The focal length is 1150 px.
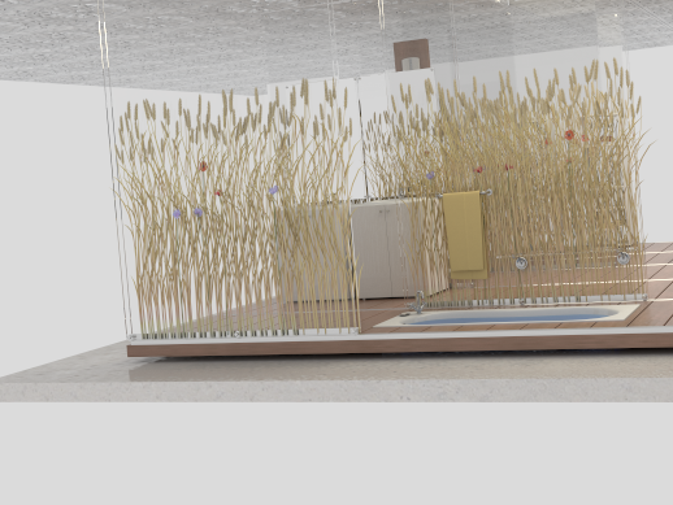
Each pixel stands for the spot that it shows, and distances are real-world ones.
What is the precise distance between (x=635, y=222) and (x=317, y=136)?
234cm

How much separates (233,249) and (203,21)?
1595 millimetres

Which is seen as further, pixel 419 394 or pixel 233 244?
pixel 233 244

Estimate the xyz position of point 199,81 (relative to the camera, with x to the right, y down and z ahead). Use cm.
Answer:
(-95, -119, 794)

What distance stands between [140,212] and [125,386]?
1.32 metres

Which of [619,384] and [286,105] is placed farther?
[286,105]

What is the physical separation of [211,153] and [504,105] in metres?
2.18

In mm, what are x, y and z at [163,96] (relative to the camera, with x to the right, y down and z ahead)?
(-1225, -1100, 8068)

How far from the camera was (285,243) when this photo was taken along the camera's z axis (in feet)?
25.6

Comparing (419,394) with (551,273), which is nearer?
(419,394)

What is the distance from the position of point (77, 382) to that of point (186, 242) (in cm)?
121

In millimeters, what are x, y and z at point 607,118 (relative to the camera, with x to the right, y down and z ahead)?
(1911, -945, 8116)

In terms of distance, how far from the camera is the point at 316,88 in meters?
7.60

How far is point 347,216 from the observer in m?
7.68

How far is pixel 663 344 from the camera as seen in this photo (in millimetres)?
6912

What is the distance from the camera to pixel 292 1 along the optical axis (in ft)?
25.0

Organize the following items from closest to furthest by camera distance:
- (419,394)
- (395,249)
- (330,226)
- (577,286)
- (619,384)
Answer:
(619,384) → (419,394) → (330,226) → (577,286) → (395,249)

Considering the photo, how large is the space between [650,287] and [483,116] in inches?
74.1

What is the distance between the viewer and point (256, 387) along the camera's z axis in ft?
23.7

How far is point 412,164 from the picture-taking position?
871cm

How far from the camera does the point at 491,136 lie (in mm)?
8451

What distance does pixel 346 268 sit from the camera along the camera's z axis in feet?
25.1

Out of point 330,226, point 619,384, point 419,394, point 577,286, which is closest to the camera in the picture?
point 619,384
